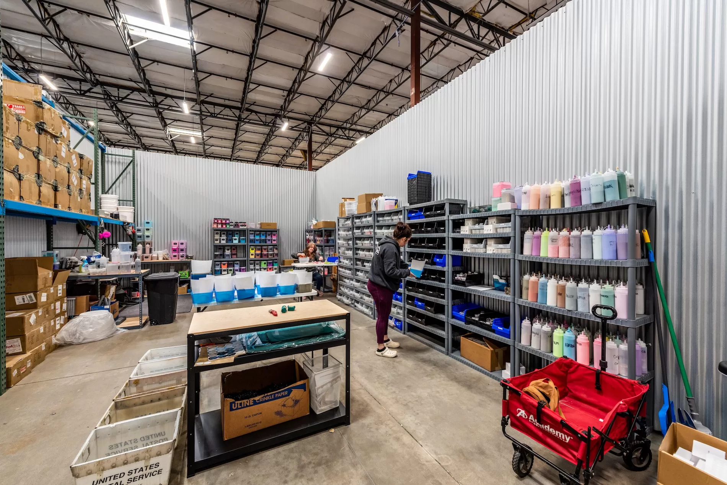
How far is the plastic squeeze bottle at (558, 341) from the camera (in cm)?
272.5
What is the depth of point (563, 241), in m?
2.75
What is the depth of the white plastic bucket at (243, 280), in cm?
447.3
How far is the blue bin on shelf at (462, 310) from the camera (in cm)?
389.3
